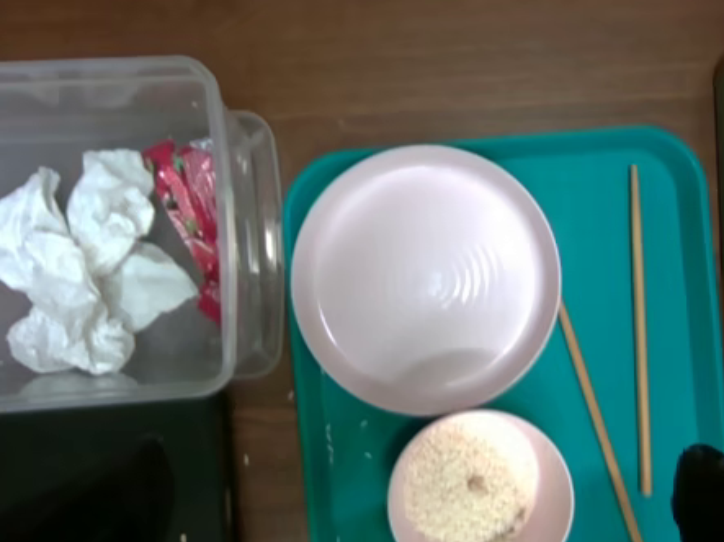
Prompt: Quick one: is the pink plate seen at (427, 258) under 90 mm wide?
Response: no

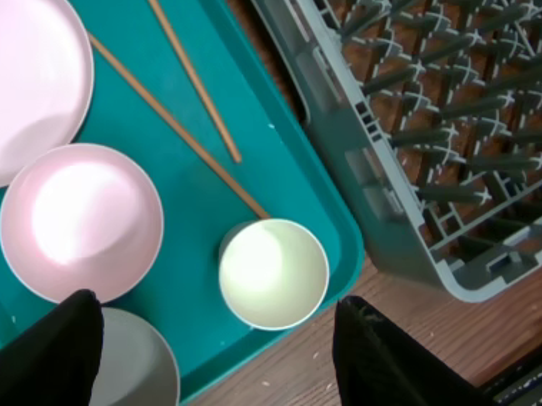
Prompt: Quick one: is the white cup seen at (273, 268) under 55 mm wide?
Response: no

